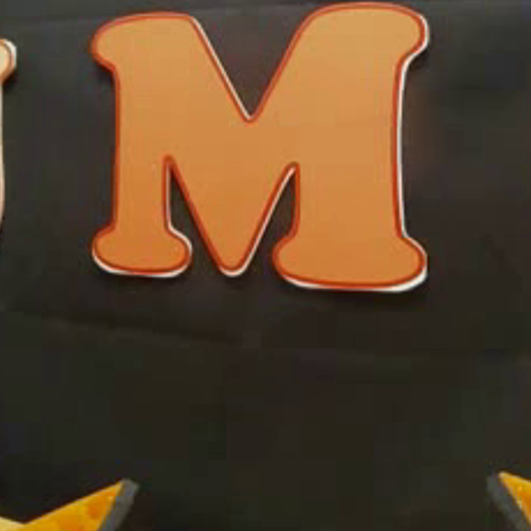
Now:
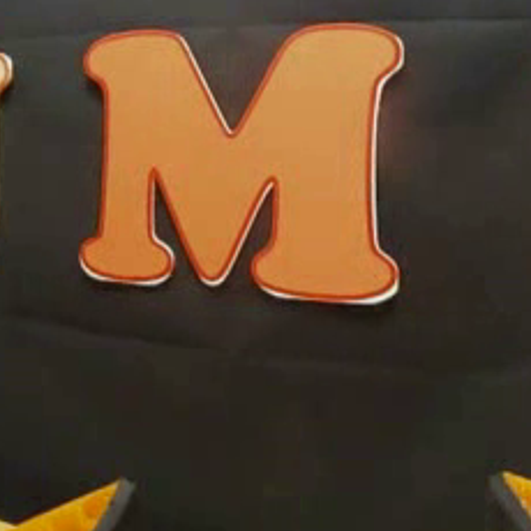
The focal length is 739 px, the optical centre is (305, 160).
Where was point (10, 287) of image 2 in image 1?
[19, 281]
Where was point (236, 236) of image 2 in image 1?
[256, 224]
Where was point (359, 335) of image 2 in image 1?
[385, 324]
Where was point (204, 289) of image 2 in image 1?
[223, 280]
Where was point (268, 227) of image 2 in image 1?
[290, 214]
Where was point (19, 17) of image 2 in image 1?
[22, 2]
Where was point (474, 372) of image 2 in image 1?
[505, 359]
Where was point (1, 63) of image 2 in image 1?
[4, 50]
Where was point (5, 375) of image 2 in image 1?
[17, 372]
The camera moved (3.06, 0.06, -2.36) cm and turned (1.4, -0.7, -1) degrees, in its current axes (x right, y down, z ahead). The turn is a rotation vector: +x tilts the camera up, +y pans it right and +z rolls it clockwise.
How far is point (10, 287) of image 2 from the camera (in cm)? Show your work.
Match in image 1: (19, 281)
Lens distortion: too large to triangulate
Depth ~ 83.7 cm
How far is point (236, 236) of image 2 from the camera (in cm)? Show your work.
Match in image 1: (256, 224)
Lens distortion: too large to triangulate
Depth ~ 75.6 cm
